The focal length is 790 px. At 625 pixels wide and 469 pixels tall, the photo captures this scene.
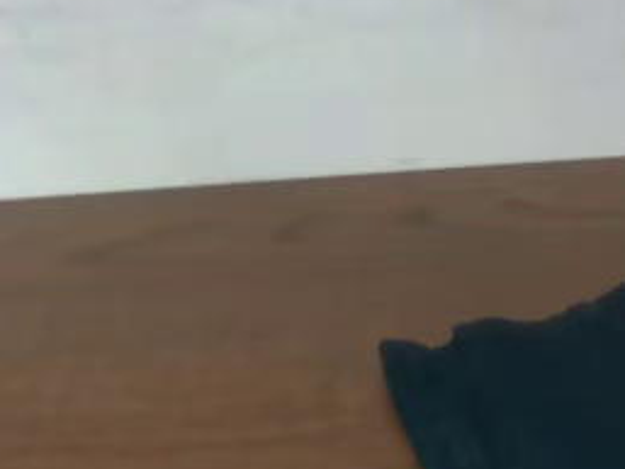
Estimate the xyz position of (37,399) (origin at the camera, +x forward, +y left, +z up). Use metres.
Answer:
(0.391, 0.139, -0.083)

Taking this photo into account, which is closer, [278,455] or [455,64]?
[278,455]

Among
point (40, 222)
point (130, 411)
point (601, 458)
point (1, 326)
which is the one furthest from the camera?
point (40, 222)

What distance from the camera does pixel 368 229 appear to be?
54.0 cm

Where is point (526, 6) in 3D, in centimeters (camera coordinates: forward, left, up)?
(55.7, -14.8, 15.8)

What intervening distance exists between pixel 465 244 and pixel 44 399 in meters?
0.276

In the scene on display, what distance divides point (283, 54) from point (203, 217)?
0.128 metres

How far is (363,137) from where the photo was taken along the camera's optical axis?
23.45 inches

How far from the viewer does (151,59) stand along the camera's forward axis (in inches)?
22.15

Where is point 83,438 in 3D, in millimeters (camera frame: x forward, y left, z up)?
(365, 108, -96)

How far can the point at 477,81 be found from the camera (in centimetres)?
58.0

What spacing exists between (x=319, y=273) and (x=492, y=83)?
8.04 inches

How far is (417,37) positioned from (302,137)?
10.8 centimetres

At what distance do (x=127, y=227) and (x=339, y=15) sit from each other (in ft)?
0.686

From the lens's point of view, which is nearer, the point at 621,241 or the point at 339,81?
the point at 621,241

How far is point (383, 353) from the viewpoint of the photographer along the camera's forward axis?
1.317 feet

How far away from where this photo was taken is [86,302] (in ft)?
1.552

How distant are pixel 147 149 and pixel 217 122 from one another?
58 millimetres

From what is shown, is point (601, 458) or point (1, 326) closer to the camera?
point (601, 458)

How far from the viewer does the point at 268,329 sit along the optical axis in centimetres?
44.0

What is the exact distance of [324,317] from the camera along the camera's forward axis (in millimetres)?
448

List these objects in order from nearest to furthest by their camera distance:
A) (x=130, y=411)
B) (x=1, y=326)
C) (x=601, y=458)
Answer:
(x=601, y=458) → (x=130, y=411) → (x=1, y=326)

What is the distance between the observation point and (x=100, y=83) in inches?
22.39
